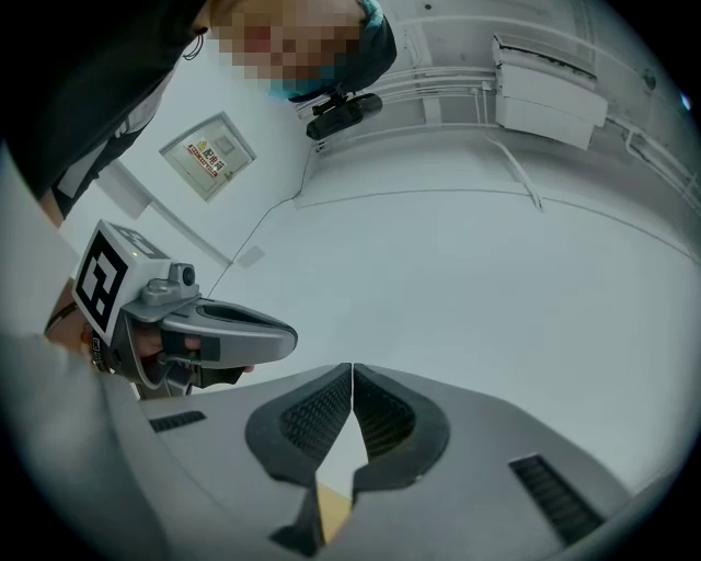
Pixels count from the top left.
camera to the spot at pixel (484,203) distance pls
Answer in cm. 68.3 centimeters
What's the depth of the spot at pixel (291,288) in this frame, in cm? 84.0 centimeters
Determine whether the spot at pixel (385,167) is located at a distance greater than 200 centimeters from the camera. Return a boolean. False
